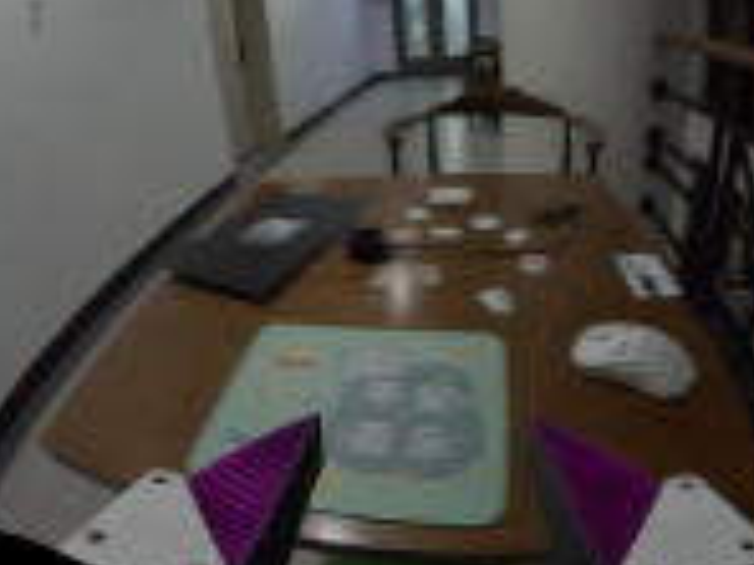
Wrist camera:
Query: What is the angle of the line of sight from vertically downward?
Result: approx. 57 deg
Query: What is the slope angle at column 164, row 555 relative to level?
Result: approx. 28 deg
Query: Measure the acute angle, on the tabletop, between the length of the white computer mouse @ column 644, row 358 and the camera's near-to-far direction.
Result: approx. 50 deg
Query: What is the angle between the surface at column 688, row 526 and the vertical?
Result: approx. 62 deg
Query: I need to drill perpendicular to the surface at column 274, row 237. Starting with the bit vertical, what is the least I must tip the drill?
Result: approx. 1 deg
